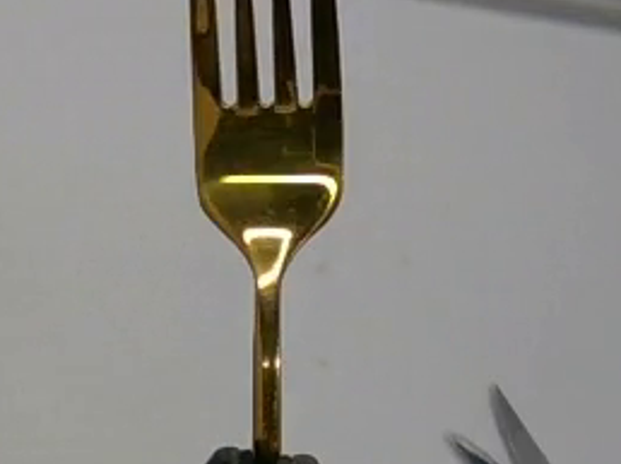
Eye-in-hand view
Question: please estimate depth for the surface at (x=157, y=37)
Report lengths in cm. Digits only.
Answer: 51.3

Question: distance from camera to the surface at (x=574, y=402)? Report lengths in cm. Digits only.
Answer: 45.6

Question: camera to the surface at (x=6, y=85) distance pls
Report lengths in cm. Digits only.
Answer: 47.0

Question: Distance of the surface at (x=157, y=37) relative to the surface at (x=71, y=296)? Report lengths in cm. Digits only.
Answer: 16.4

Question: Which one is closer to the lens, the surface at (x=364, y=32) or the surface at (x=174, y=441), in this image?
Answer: surface at (x=174, y=441)

